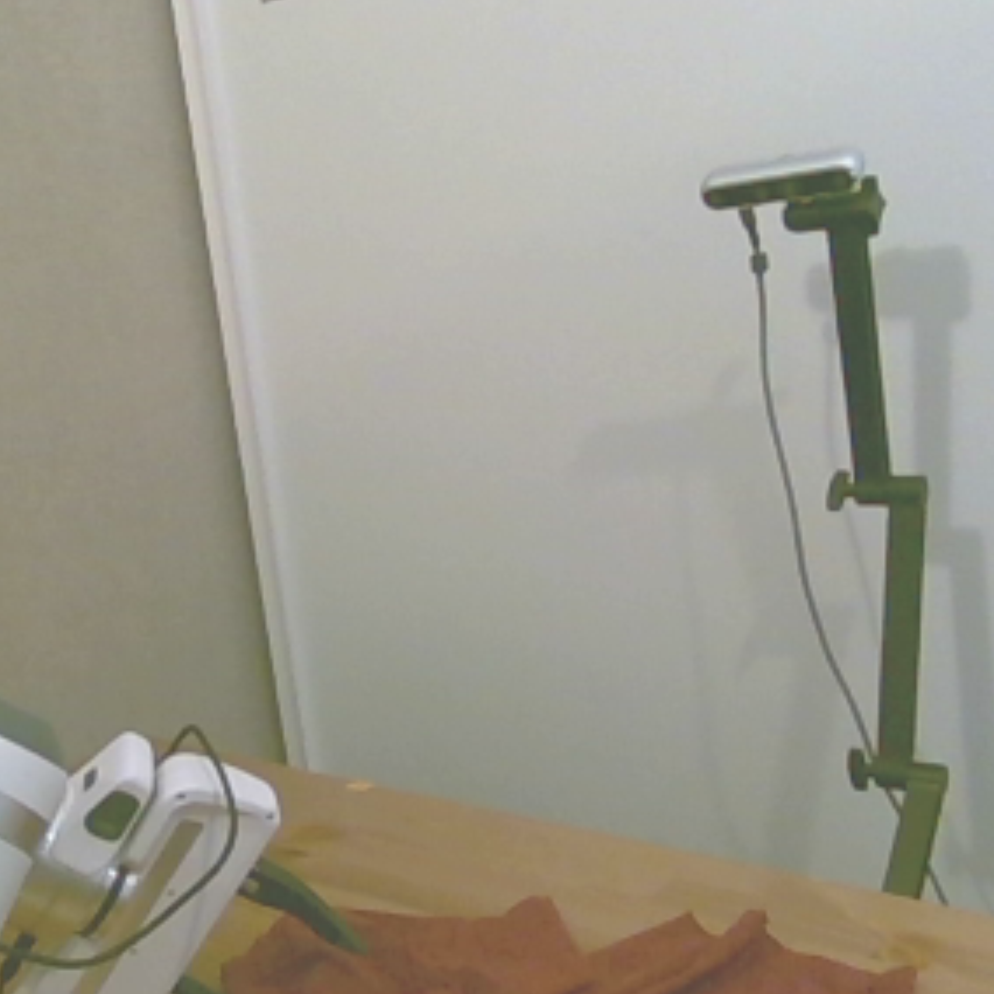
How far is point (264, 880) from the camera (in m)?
0.832
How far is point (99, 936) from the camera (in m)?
0.822
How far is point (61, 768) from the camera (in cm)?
71.5
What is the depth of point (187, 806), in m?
0.800
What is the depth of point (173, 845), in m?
0.811
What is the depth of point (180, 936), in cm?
82.7
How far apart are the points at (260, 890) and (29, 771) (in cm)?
19.9
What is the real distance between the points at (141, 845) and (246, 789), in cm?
6.9
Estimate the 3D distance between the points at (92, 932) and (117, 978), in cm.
4.0
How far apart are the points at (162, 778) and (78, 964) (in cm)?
13.0
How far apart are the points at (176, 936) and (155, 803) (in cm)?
9.4
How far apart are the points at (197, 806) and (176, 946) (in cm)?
9.5
